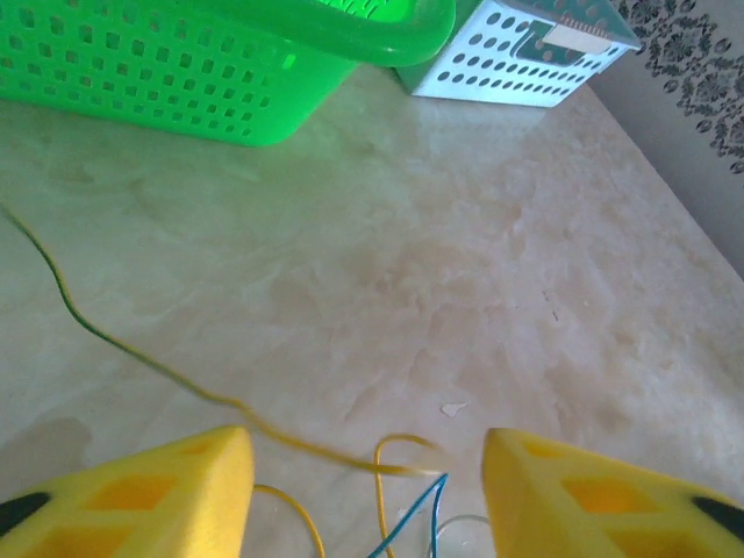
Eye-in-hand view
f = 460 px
If the robot kept only the left half of the image, would the part of the green basket at (226, 70) still be visible?
Yes

To centre the green basket at (226, 70) in a zoomed-in view, which direction should the view window pan, left or right?
Left

